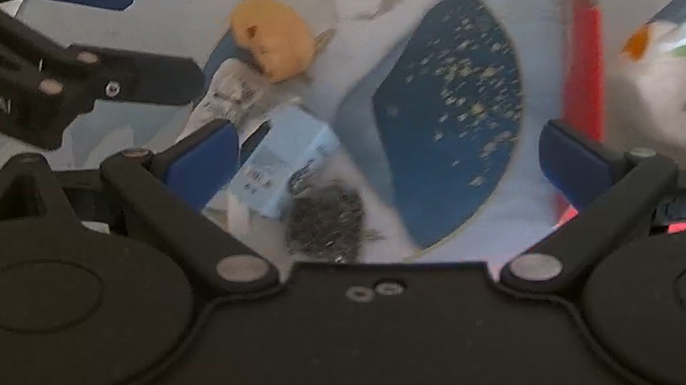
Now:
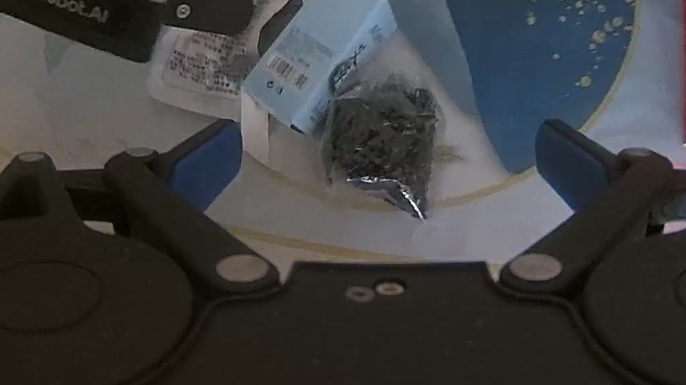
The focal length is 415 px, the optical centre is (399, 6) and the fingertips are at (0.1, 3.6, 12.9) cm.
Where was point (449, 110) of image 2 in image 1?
[374, 204]
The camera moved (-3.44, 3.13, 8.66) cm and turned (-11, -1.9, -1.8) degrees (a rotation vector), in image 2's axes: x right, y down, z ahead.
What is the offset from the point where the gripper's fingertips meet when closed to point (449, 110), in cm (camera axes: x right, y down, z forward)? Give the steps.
Same point in image 1: (374, 204)
Lens distortion: large, but it mostly cancels out here
With the camera's turn undone = (374, 204) rotated by (11, 1.9, 1.8) degrees = (384, 113)
Shift in x = 384 - 449 = -65 px
Pixels from centre = 384 - 399 = -15 px
Depth = (focal length * move right - pixels from centre * move ahead) / shift = (415 * (-3.44) - (-15) * 8.66) / (-65) = (-1427.6 - (-129.9)) / (-65) = -1297.7 / (-65) = 20.0 cm
Right of the camera = (x - centre x) * depth / focal length = (449 - 399) * 20.0 / 415 = 2.4 cm
Down from the camera = (y - centre y) * depth / focal length = (110 - 6) * 20.0 / 415 = 5.0 cm
From the fingertips = (right, down, depth) - fingertips = (2.4, 5.0, 20.0) - (0.1, 3.6, 12.9) = (2.3, 1.4, 7.1) cm
If I closed now, would that point be between the fingertips? no
